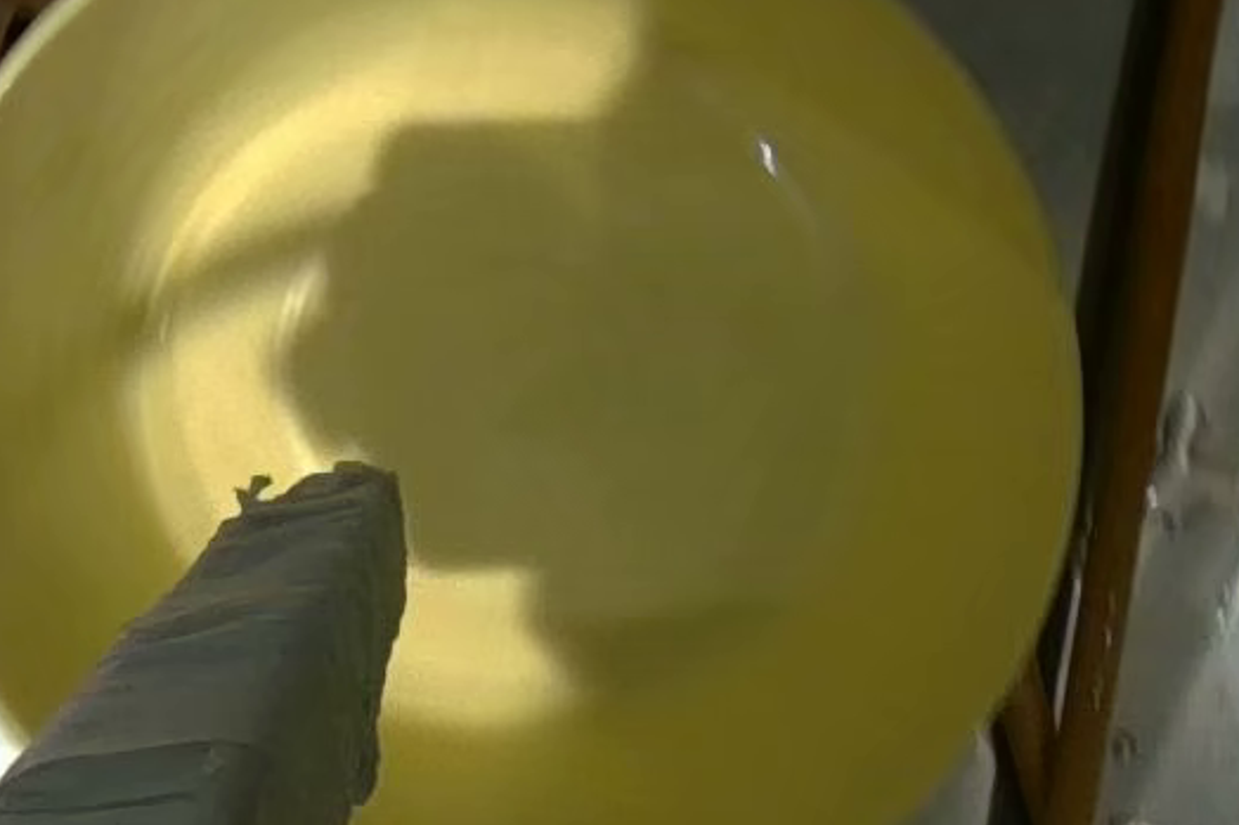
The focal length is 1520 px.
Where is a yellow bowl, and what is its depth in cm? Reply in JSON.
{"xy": [478, 183], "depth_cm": 18.0}
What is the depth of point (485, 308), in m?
0.19
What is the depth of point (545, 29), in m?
0.17
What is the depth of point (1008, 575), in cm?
17.6
